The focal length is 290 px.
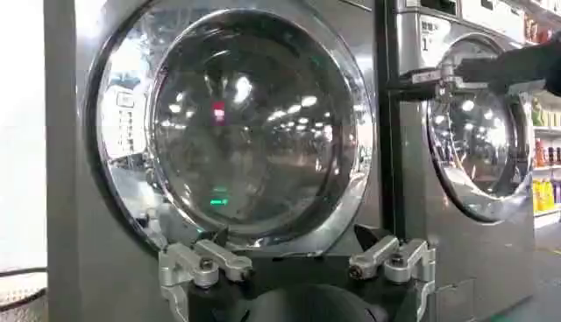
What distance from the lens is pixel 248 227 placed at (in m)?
0.557

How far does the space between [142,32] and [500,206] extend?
1011 mm

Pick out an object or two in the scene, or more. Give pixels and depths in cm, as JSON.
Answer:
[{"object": "door", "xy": [254, 122], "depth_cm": 57.9}]

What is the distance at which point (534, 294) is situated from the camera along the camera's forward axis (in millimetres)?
955

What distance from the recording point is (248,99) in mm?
574

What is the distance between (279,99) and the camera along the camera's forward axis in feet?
1.972

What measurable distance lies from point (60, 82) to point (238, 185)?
1.090ft

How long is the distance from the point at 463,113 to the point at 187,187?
0.776 metres

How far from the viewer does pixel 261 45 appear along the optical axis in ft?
1.894

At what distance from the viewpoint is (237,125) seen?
56.4cm

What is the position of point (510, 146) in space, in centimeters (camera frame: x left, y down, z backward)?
(-71.1, -5.7, -89.0)

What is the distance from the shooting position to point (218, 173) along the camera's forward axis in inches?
21.41

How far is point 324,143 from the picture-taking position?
635mm

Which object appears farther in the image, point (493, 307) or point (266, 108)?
point (493, 307)

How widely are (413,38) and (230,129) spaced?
0.563m

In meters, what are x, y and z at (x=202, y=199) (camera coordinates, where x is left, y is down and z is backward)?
(0.143, 0.064, -0.526)

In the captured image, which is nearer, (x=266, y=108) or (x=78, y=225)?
(x=78, y=225)

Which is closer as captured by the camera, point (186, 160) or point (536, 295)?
point (186, 160)
